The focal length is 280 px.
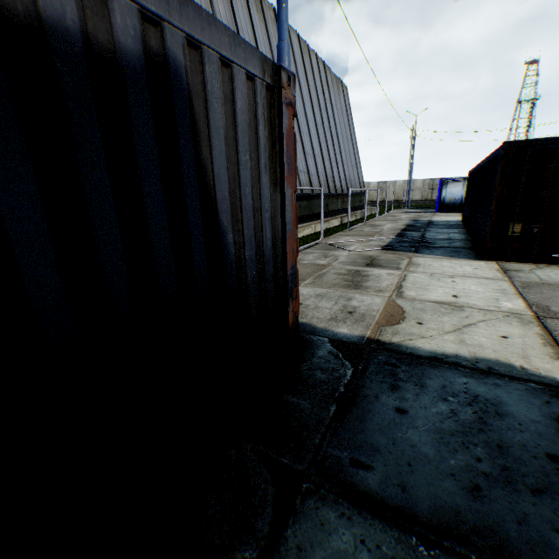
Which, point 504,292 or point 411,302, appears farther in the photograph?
point 504,292

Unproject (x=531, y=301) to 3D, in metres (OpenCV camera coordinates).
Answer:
(4.36, 0.39, 4.84)

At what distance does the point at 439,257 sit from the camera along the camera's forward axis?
8.34 m

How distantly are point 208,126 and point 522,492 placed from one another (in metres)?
3.17

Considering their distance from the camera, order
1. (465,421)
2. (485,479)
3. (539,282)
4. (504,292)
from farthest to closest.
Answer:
(539,282), (504,292), (465,421), (485,479)

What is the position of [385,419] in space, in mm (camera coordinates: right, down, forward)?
(926, 1224, 2439)

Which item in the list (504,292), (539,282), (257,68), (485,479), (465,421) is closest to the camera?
(485,479)

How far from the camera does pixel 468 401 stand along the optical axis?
2613mm

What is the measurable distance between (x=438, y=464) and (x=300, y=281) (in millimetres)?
4684

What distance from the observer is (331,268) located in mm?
7523

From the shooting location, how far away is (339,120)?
22547mm

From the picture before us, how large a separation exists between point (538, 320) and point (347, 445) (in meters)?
3.88

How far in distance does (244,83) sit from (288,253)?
1.52m

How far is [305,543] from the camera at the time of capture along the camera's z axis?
1.59m

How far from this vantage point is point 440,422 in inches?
94.0

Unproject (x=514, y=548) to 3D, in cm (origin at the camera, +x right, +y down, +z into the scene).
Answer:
(129, 148, 153)

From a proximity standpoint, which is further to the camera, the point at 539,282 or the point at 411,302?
the point at 539,282

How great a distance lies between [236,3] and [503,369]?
1592 cm

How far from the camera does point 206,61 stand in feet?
5.87

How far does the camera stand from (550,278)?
19.8 feet

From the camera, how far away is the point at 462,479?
1907 millimetres

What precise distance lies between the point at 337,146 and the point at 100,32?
2271 cm

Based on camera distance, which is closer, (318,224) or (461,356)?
(461,356)
